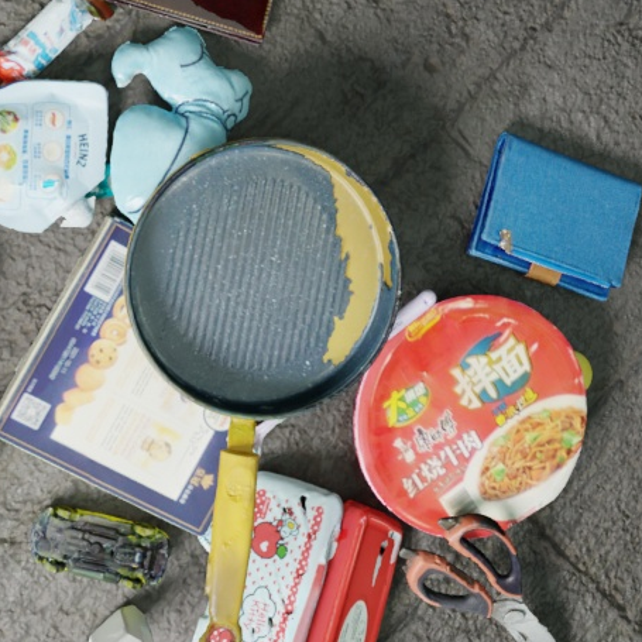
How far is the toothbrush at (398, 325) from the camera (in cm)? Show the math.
Edge pixels: (254, 434), (430, 290)
Actual span parallel to the image plane: about 16.9 cm
Apparent span = sqrt((430 - 254)^2 + (434 - 290)^2) = 227 px
Focal length: about 1290 px
Distance from the camera = focal length * actual span / apparent span = 1290 * 16.9 / 227 = 96.0 cm
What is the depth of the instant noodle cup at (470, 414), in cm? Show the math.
Edge pixels: (427, 293), (427, 534)
Actual span parallel to the image plane: about 19.1 cm
Apparent span = 534 - 293 = 241 px
Distance from the camera = focal length * actual span / apparent span = 1290 * 19.1 / 241 = 102.2 cm
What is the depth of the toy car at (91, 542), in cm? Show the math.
Edge pixels: (31, 531), (167, 562)
Actual span parallel to the image plane: about 10.5 cm
Apparent span = sqrt((167 - 31)^2 + (562 - 531)^2) = 139 px
Distance from the camera = focal length * actual span / apparent span = 1290 * 10.5 / 139 = 97.4 cm
